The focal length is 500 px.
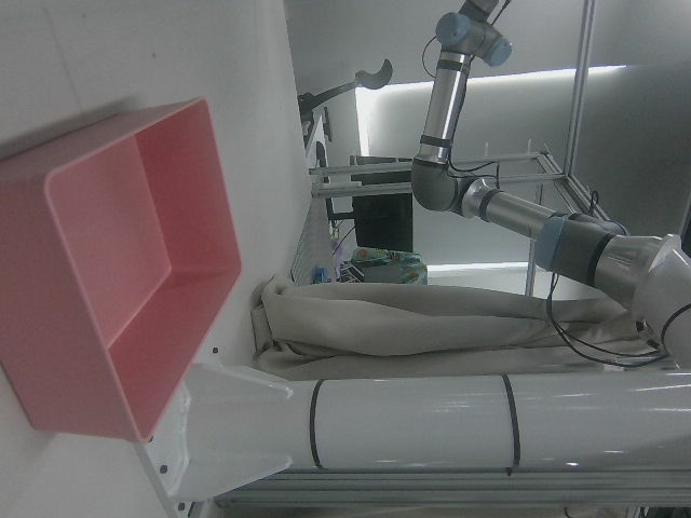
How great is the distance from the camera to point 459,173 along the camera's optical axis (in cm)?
134.4

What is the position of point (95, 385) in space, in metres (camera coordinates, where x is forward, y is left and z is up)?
(0.392, 0.199, -0.102)

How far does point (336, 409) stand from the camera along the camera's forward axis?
0.668 metres

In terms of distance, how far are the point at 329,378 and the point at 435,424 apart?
0.424 metres

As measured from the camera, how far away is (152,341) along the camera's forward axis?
55.2 cm

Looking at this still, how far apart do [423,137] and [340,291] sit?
47.2cm

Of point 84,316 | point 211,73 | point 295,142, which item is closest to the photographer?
point 84,316

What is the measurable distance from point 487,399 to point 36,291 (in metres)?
0.526

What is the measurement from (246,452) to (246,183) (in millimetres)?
591

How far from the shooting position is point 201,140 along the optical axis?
618 mm

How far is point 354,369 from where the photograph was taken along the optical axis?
1044 millimetres

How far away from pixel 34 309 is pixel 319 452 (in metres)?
0.420

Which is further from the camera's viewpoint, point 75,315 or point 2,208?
point 75,315

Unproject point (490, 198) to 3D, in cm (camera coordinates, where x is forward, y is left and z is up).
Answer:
(131.4, -37.7, 15.5)

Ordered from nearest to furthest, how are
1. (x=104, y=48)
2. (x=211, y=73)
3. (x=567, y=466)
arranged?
(x=104, y=48) < (x=567, y=466) < (x=211, y=73)

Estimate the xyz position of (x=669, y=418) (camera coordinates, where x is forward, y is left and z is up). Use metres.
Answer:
(0.615, -0.399, -0.200)

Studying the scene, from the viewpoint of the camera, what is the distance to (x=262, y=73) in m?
1.256

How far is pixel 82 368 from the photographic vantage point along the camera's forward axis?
0.385m

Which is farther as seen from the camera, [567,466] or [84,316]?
[567,466]

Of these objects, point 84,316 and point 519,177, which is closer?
point 84,316

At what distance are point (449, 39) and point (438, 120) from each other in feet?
0.615

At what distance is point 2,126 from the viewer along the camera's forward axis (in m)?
0.415

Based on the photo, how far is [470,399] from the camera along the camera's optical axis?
65.3 centimetres
